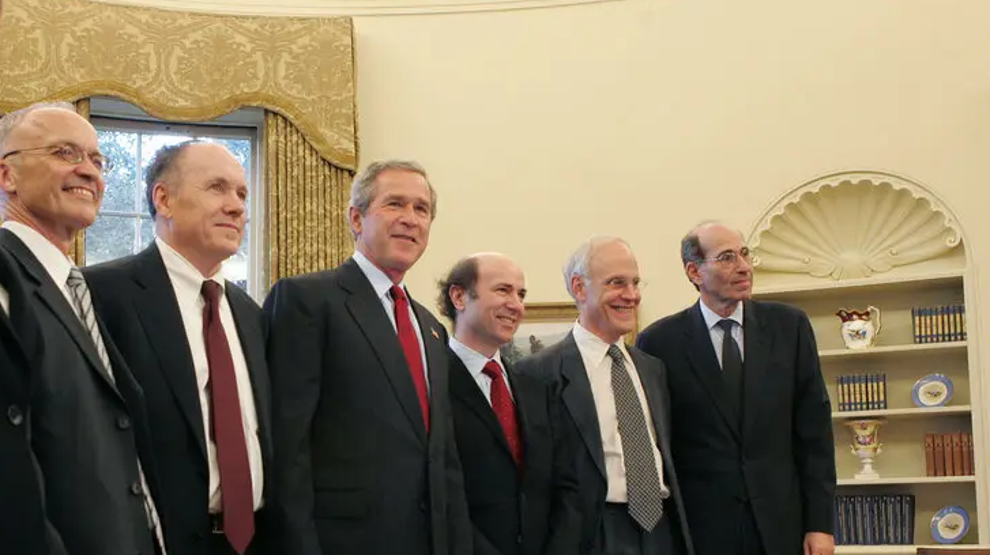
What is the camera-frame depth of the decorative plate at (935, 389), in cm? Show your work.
Opposite edges: (911, 391), (953, 391)
Physical span parallel to the image plane ≈ 21.7 cm
Span in the image = 953 - 911 = 42 px
Focal length ≈ 1170 px
Depth = focal length · physical span / span in the image = 1170 · 21.7 / 42 = 604.5 cm
